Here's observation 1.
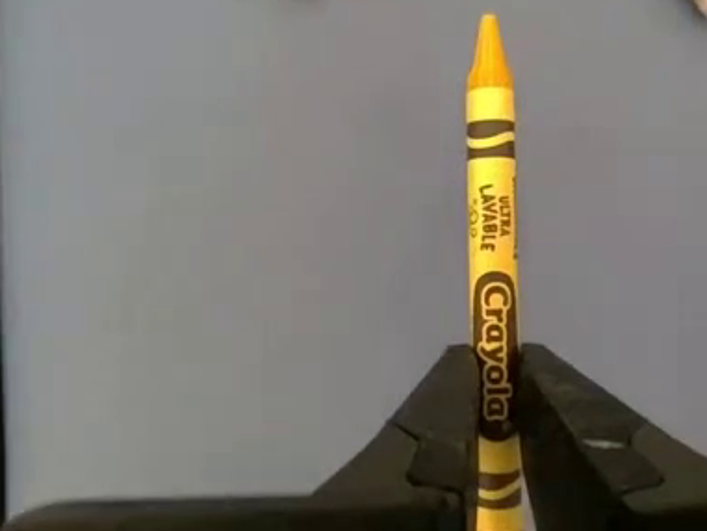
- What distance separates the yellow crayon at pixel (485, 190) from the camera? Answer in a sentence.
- The yellow crayon at pixel (485, 190) lies at roughly 98 mm from the camera.
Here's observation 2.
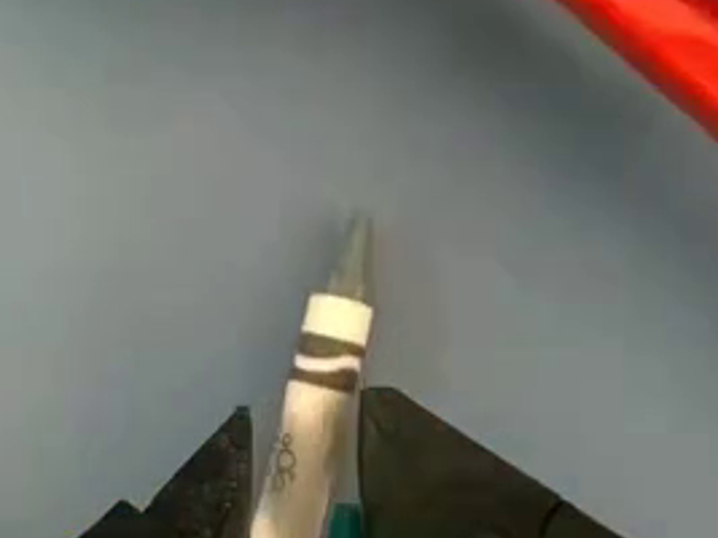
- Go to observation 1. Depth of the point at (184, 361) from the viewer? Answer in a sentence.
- The picture puts the point at (184, 361) at a depth of 195 mm.
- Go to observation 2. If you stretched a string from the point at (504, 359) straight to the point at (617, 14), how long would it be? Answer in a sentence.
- The actual distance between the point at (504, 359) and the point at (617, 14) is close to 47 mm.
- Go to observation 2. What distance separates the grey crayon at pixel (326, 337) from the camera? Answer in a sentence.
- In camera coordinates, the grey crayon at pixel (326, 337) has a depth of 109 mm.
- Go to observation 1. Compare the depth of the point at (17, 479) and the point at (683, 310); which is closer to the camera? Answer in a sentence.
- Comparing the point at (17, 479) with the point at (683, 310), the nearer to the camera is the point at (683, 310).
